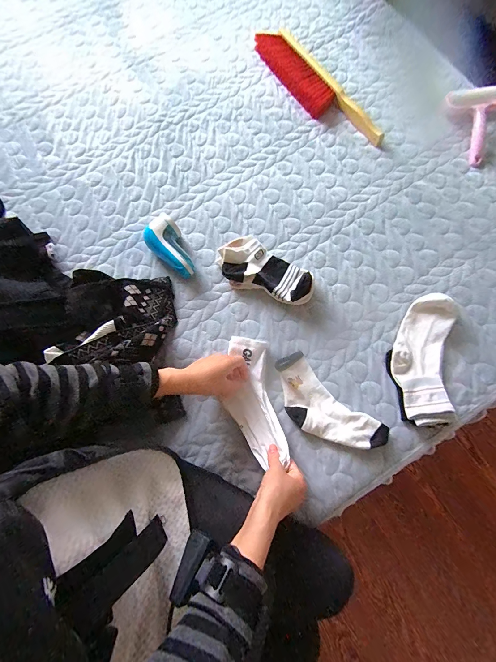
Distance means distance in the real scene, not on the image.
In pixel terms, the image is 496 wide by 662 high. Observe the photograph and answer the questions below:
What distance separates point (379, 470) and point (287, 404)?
18.4 cm

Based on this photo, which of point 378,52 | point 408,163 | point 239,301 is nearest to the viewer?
point 239,301

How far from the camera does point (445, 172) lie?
64.1 cm

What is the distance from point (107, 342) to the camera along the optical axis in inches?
18.93

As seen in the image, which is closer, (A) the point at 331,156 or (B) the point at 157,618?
(B) the point at 157,618

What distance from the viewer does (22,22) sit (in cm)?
78.1

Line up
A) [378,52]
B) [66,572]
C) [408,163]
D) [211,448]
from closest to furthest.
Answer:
[66,572] < [211,448] < [408,163] < [378,52]

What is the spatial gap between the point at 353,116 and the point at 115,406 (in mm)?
789

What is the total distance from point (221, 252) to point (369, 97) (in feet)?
1.814

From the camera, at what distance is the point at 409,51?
72.2 centimetres

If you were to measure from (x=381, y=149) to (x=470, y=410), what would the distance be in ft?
1.896

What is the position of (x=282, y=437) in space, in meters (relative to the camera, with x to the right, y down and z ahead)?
(0.056, 0.173, 0.475)

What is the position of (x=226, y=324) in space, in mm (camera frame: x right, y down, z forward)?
(-42, -12, 571)

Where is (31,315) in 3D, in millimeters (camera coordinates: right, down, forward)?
(-368, -27, 498)

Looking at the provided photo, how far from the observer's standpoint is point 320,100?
2.285 ft

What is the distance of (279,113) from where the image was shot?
70.8 cm

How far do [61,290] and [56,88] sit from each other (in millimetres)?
576

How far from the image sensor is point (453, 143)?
2.163 feet

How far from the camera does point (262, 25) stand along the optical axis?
772 mm

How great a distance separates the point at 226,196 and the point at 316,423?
0.509 metres

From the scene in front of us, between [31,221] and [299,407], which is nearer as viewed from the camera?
[299,407]

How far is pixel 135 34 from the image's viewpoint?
2.555 feet

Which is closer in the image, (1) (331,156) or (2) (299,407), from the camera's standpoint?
(2) (299,407)
